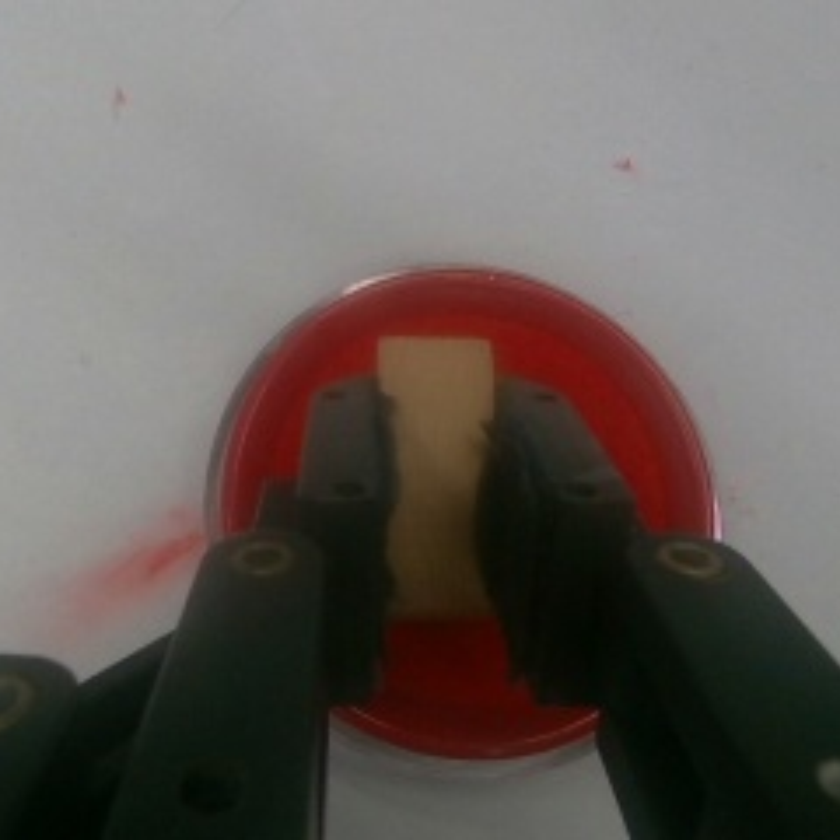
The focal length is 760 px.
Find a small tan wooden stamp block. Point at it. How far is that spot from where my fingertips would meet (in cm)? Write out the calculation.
Where the fingertips would meet: pixel (429, 464), depth ≈ 11.2 cm
Small tan wooden stamp block: pixel (435, 460), depth ≈ 9.9 cm
Ahead = object depth - fingertip depth = 9.9 - 11.2 = -1.3 cm
Right of the fingertips ≈ 0.0 cm
Down from the fingertips ≈ -0.1 cm
Distance = sqrt(ahead^2 + right^2 + down^2) = sqrt((-1.3)^2 + 0.0^2 + (-0.1)^2) = 1.3 cm
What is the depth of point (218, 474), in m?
0.115
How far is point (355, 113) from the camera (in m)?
0.151
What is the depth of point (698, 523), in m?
0.116
